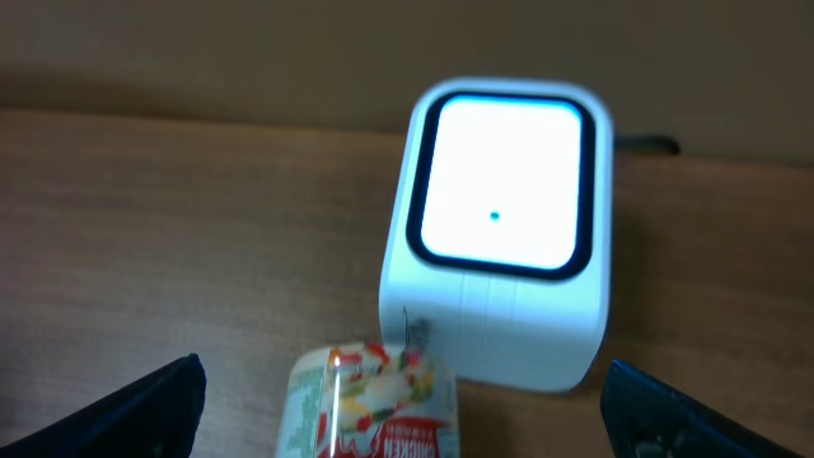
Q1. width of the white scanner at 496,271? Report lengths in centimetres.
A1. 9.2 centimetres.

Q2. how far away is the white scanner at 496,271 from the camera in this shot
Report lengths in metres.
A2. 0.167 metres.

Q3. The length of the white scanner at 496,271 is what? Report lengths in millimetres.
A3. 149 millimetres.

